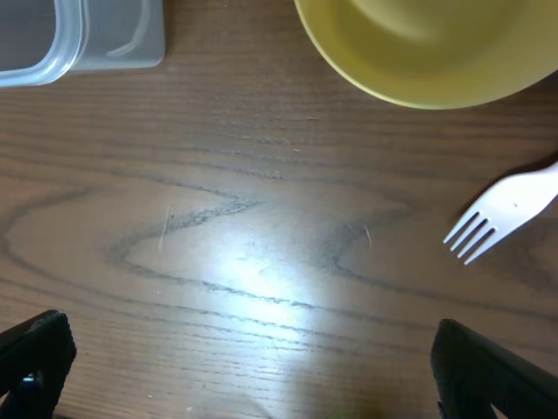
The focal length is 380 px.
In a list sorted by increasing x-coordinate, would an object exactly at the image centre come before or after the yellow bowl at (437, 54)?
Before.
If this photo were cut into a left photo and a right photo, which one, left or right, would the white plastic fork at (522, 193) mostly be missing from?
Left.
